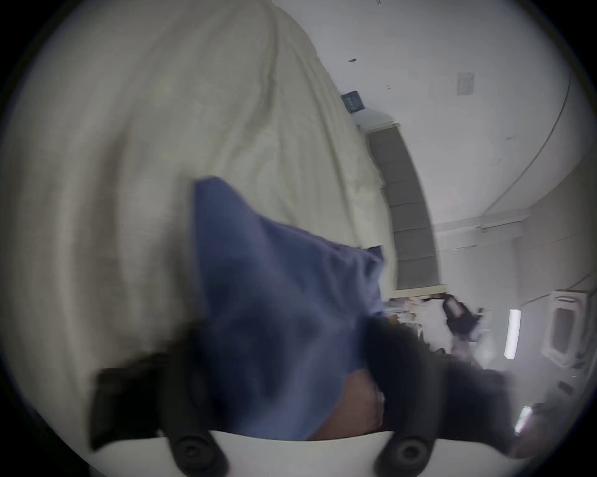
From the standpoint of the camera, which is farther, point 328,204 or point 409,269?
point 409,269

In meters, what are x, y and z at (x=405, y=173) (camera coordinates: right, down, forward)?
(0.675, -0.416, 0.946)

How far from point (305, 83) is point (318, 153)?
0.143 m

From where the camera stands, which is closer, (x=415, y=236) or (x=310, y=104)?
(x=310, y=104)

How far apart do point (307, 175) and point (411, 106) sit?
4.537ft

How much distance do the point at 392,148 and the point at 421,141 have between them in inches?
22.54

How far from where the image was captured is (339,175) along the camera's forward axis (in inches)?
12.27

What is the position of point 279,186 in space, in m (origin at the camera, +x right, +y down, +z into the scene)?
(-0.016, -0.043, 0.139)

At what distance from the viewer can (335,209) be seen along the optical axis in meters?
0.261

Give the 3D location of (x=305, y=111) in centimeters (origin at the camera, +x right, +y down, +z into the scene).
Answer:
(0.9, -17.7, 20.5)

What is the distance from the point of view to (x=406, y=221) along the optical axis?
900mm

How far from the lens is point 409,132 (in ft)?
3.692

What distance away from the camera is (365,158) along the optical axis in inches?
33.86

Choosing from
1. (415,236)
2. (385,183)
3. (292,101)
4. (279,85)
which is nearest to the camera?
(279,85)

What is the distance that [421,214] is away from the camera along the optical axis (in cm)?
86.4

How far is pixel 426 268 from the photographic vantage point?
0.804 meters

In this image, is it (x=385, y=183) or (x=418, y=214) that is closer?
(x=418, y=214)

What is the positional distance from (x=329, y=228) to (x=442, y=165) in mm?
2170

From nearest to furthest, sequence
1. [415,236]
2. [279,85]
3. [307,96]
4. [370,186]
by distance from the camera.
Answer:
[279,85], [307,96], [370,186], [415,236]

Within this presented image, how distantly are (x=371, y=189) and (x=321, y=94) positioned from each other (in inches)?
21.01

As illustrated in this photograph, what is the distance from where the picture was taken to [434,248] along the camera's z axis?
2.621ft

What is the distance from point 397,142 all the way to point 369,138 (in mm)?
214

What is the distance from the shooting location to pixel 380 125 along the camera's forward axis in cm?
110.6
